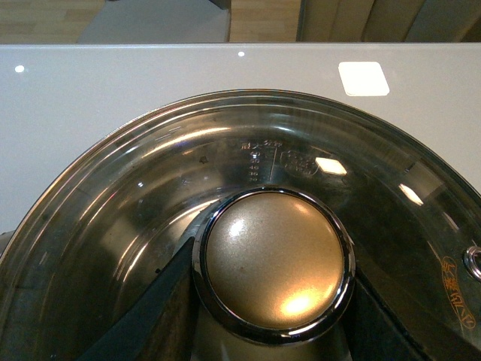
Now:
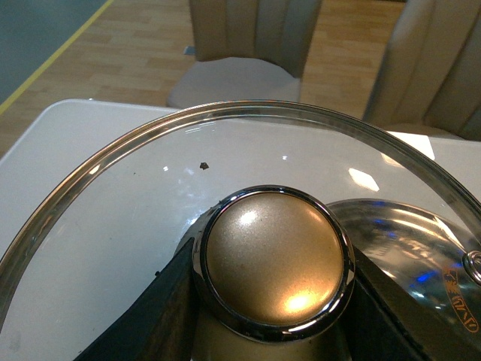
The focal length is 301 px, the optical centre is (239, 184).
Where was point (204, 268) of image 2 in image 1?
on the gripper
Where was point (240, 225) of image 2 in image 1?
moved
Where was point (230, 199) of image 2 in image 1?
moved
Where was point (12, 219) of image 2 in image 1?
out of view
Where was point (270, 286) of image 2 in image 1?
moved
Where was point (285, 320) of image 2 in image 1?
moved
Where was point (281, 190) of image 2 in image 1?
moved
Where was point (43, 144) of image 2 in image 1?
out of view
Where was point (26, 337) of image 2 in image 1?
out of view
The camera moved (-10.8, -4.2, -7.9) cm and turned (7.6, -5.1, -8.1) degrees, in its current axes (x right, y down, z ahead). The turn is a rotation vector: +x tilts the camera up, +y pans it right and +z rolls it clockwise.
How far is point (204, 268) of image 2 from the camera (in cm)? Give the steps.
Match in image 1: it moves with the camera, so can't triangulate
Estimated depth ≈ 7.4 cm
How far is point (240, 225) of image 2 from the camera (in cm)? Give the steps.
Match in image 1: it moved, so can't triangulate
Estimated depth ≈ 8.3 cm
